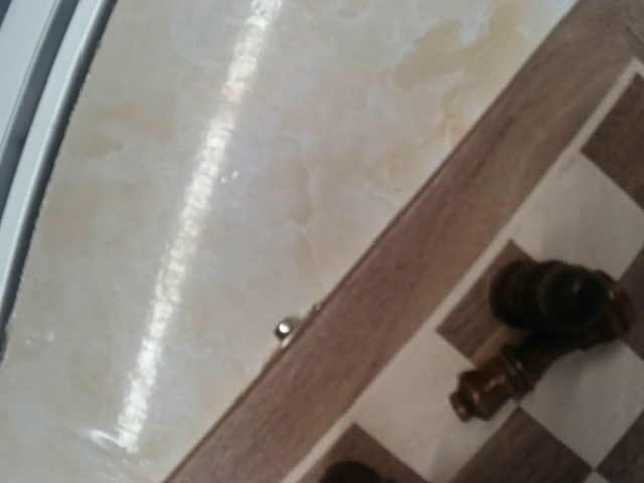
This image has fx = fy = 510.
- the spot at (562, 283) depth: 3 in
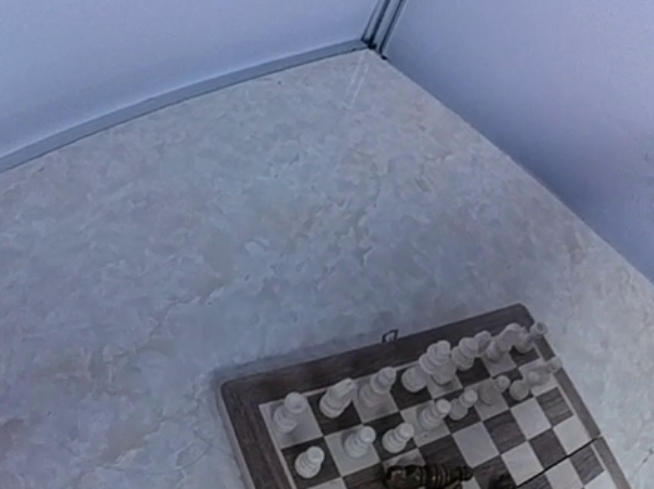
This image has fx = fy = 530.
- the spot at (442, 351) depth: 13 in
